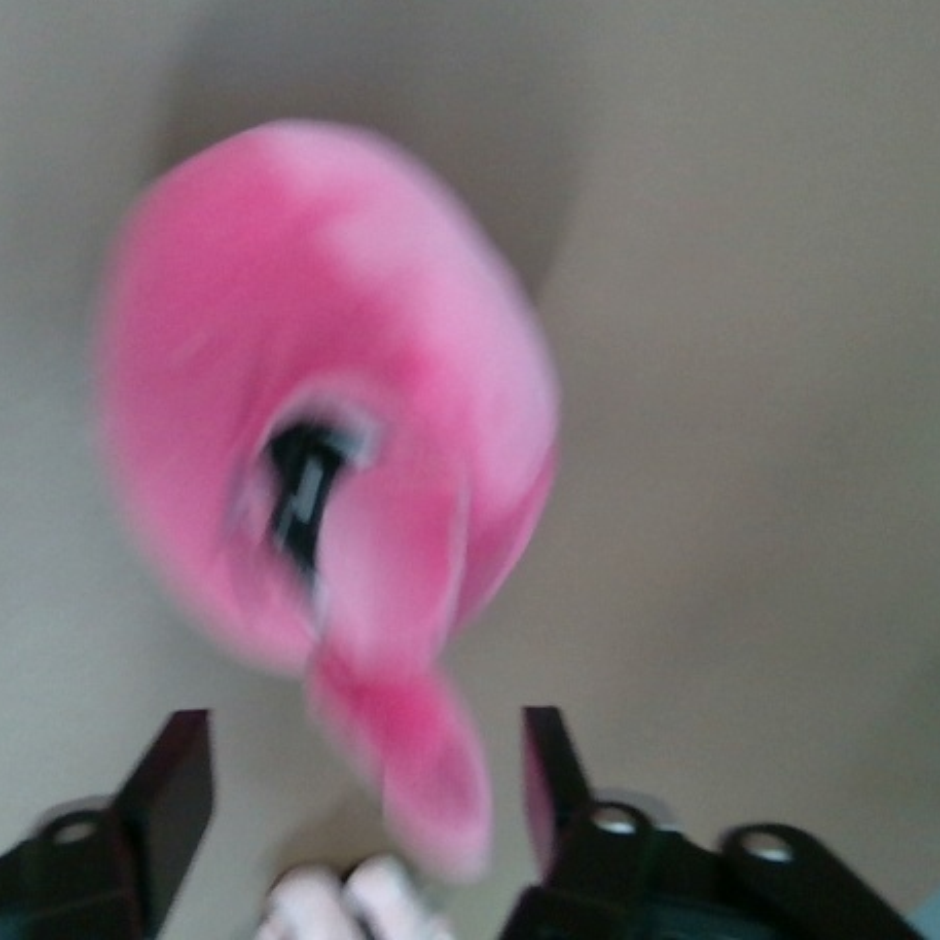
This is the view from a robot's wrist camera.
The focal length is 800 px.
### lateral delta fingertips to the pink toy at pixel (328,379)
1.8 cm left.

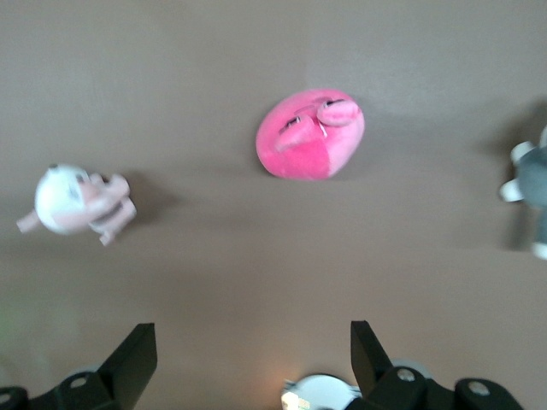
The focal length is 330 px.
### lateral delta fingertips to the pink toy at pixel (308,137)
6.4 cm right.

